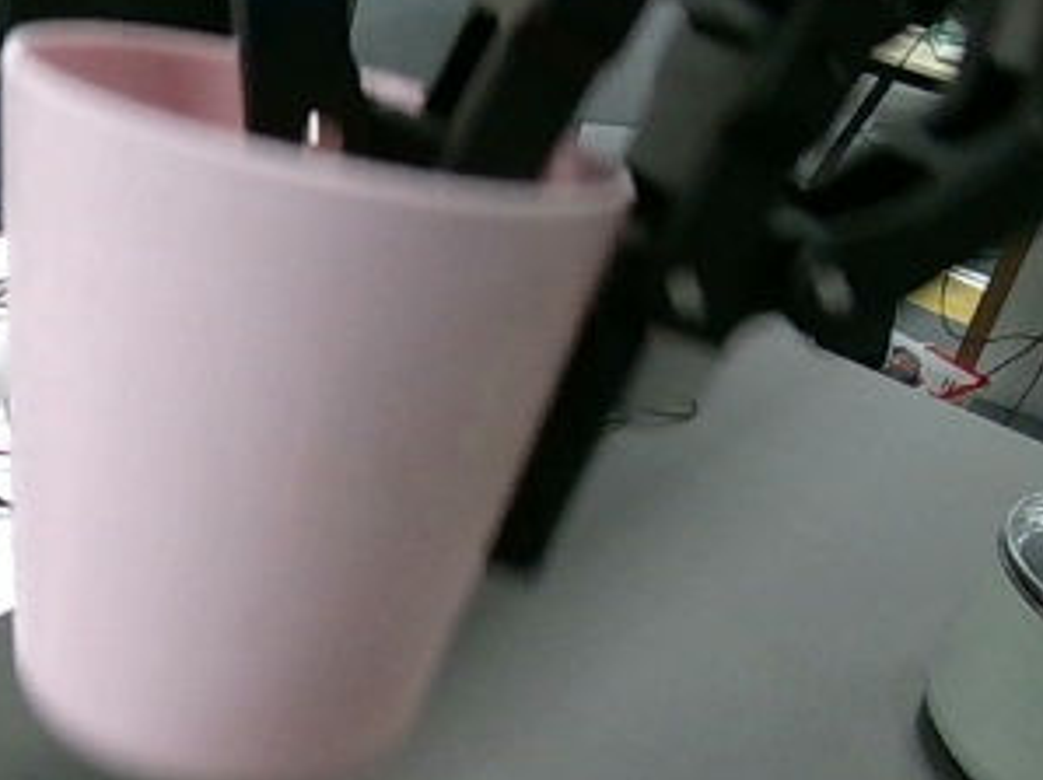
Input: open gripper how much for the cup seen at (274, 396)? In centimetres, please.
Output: 6.9 cm
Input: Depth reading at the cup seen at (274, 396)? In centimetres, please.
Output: 16.6 cm
